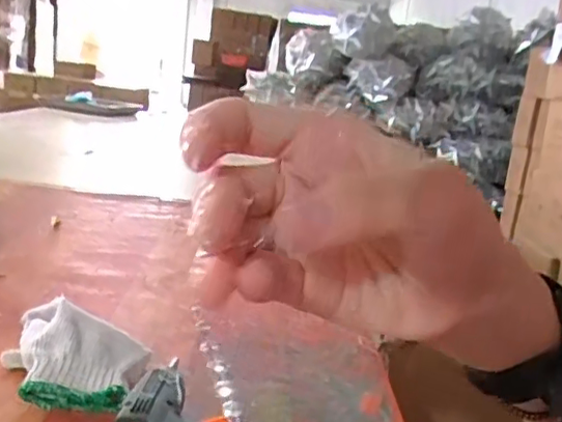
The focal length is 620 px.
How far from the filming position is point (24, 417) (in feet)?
1.407

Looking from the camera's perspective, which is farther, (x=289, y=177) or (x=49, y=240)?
(x=49, y=240)

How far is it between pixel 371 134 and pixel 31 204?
828 mm

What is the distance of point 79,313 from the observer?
0.506 metres

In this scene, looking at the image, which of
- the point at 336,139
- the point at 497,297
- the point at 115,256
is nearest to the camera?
the point at 336,139

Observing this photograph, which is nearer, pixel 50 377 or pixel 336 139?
pixel 336 139

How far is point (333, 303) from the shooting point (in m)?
0.221

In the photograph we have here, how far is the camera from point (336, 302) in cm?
22.1

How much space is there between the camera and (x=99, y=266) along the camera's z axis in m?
0.743

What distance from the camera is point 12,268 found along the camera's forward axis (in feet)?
2.305

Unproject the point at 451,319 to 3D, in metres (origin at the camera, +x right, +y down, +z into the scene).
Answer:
(0.066, 0.042, 0.239)

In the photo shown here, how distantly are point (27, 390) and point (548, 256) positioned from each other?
7.655 ft

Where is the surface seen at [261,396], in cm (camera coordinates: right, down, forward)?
(-1.5, 14.5, 48.2)

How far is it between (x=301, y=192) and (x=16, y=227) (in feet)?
2.364

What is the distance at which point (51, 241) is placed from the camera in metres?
0.828

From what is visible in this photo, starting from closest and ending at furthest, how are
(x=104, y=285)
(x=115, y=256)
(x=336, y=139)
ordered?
(x=336, y=139) < (x=104, y=285) < (x=115, y=256)

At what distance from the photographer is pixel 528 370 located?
28.8cm

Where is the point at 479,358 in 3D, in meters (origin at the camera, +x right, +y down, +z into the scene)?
(0.091, 0.068, 0.284)

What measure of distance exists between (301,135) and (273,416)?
1.006 ft

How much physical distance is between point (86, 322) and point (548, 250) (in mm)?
2259

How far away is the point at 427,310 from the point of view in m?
0.236

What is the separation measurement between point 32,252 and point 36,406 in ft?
1.190

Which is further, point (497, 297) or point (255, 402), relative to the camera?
point (255, 402)
